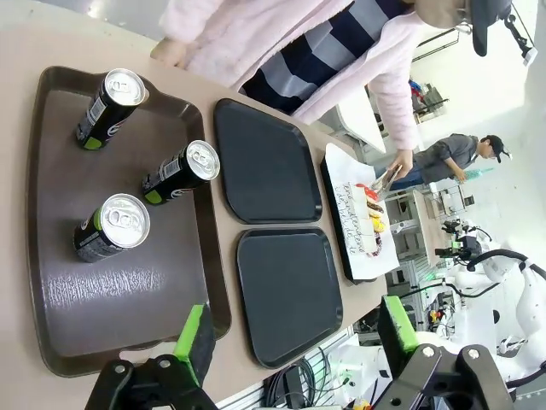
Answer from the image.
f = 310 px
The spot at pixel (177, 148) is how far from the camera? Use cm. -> 51.4 centimetres.
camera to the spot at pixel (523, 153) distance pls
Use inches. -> 114.2 inches from the camera.
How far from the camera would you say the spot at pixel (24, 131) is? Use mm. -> 298 millimetres from the camera.
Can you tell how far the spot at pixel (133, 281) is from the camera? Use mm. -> That's 383 millimetres.
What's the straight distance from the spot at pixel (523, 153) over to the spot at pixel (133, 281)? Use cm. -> Approximately 432.2 centimetres.
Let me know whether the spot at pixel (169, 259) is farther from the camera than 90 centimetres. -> No
